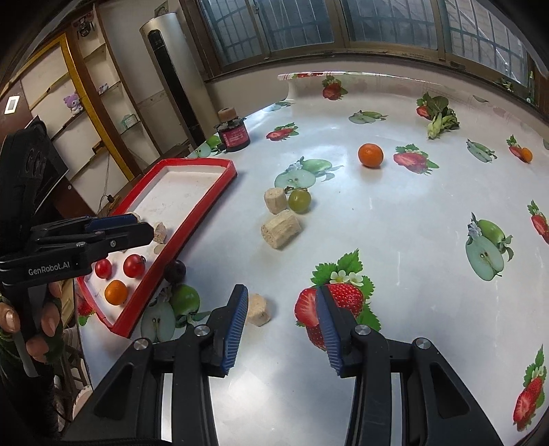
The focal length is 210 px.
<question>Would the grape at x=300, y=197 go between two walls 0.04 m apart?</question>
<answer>yep</answer>
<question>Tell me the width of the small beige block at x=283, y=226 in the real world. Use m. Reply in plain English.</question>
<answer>Maybe 0.040 m.</answer>
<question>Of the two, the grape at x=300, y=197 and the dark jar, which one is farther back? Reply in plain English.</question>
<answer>The dark jar is further away.</answer>
